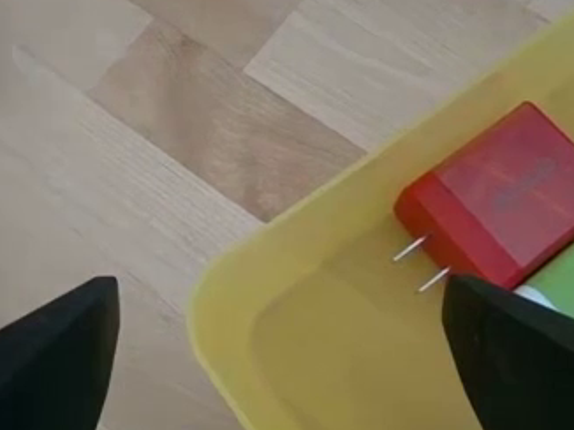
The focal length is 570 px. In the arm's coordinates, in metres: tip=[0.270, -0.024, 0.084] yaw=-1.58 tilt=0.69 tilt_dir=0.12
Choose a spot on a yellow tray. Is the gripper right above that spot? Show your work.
Yellow tray: at (317, 337)
Where the gripper would land: (299, 347)
Gap right in the picture: about 0.007 m
Gap up in the picture: about 0.004 m
Picture right, in the arm's axes = (cos(yaw), sin(yaw)) = (cos(-1.58), sin(-1.58)) = (-0.009, -1.000)
Picture up, in the arm's axes = (-sin(yaw), cos(yaw)) = (1.000, -0.009)
Move = gap right * picture right + gap up * picture up = 0.007 * (-0.009, -1.000) + 0.004 * (1.000, -0.009) = (0.004, -0.007) m
Target = tip + move = (0.270, -0.024) + (0.004, -0.007) = (0.274, -0.031) m
Distance to move = sqrt(0.004^2 + (-0.007)^2) = 0.008 m
Lined up (within 0.02 m)? 0.008 < 0.02, so yes
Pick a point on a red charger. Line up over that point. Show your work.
Red charger: at (502, 205)
Where the gripper would land: (299, 347)
Gap right in the picture: about 0.068 m
Gap up in the picture: about 0.042 m
Picture right, in the arm's axes = (cos(yaw), sin(yaw)) = (cos(-1.58), sin(-1.58)) = (-0.009, -1.000)
Picture up, in the arm's axes = (-sin(yaw), cos(yaw)) = (1.000, -0.009)
Move = gap right * picture right + gap up * picture up = 0.068 * (-0.009, -1.000) + 0.042 * (1.000, -0.009) = (0.041, -0.068) m
Target = tip + move = (0.270, -0.024) + (0.041, -0.068) = (0.311, -0.092) m
Distance to move = sqrt(0.041^2 + (-0.068)^2) = 0.079 m
Lined up to begin with (within 0.02 m)? 0.079 >= 0.02, so no
